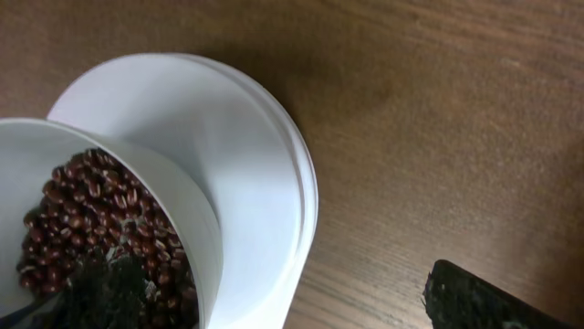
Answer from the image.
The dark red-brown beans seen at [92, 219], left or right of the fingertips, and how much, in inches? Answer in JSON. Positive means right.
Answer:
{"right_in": -3.5}
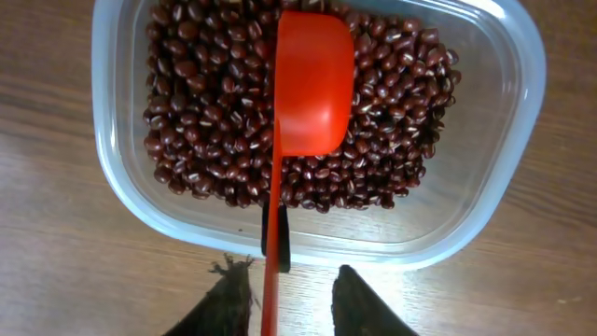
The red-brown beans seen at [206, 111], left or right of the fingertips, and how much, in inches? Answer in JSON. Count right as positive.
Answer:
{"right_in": -1.4}
